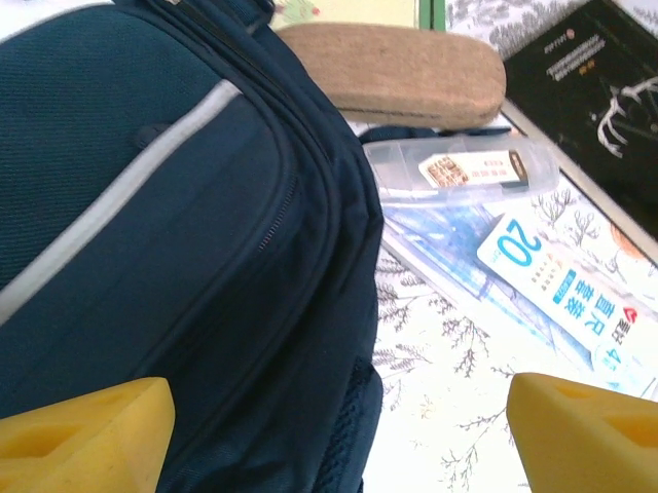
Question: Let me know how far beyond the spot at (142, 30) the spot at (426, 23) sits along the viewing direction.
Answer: About 11.5 centimeters.

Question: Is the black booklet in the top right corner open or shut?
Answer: It is shut, with its dark cover facing up.

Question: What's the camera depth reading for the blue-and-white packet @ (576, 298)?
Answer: About 25.3 centimeters.

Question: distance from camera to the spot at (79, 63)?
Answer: About 18.4 centimeters.

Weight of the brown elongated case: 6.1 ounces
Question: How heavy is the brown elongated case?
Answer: 6.1 ounces

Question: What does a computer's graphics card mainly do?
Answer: It processes and renders the images shown on the display.

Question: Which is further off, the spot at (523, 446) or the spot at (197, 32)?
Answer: The spot at (197, 32).

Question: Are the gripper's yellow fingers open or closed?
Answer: The gripper is open, with its two yellow fingers wide apart.

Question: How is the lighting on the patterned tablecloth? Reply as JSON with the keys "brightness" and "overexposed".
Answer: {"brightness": "bright", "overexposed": true}

